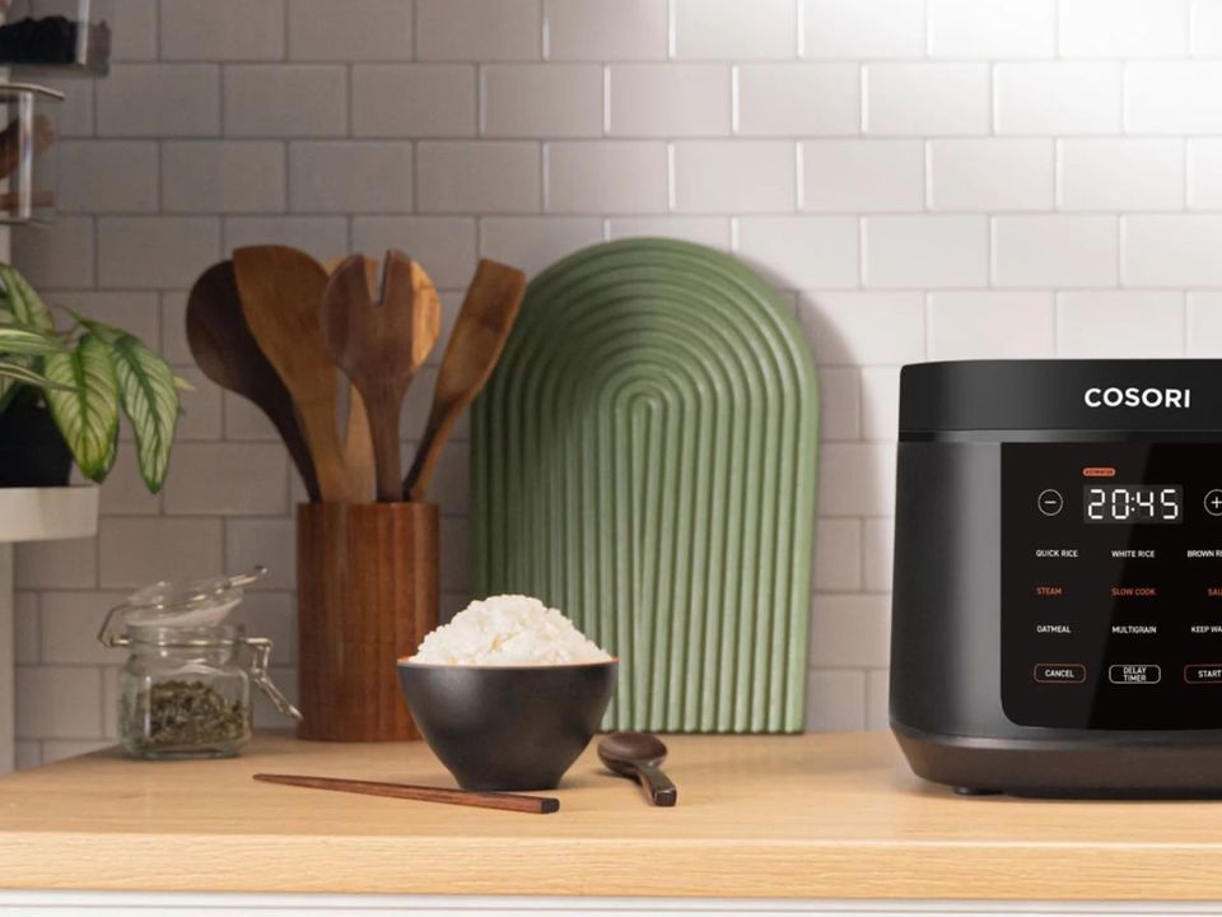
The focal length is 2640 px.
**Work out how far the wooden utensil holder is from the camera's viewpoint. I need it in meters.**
1.69 m

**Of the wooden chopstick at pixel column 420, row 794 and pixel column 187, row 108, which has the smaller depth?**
the wooden chopstick at pixel column 420, row 794

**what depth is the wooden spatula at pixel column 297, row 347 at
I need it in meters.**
1.72 m

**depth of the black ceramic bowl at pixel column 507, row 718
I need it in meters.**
1.47 m

